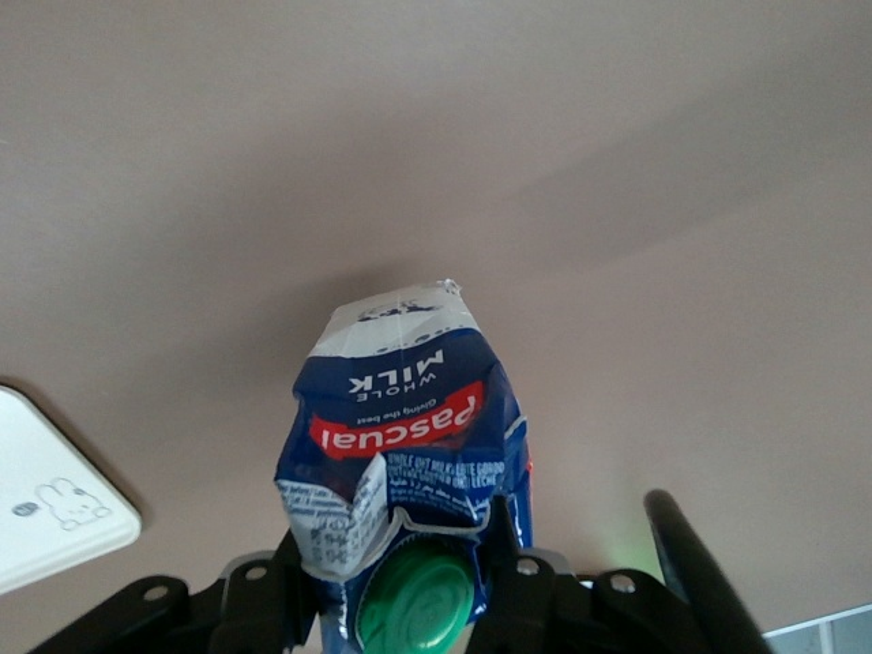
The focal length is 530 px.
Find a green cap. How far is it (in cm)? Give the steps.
Pixel: (414, 609)
Edge pixels: (364, 596), (473, 596)
Apparent size = 473 - 364 = 109 px
True size ~ 2.9 cm
Distance = focal length * true size / apparent size = 530 * 2.9 / 109 = 14.1 cm
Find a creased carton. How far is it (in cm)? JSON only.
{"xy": [405, 436], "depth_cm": 14.6}
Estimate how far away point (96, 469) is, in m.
0.521
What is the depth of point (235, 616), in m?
0.096
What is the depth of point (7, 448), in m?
0.500
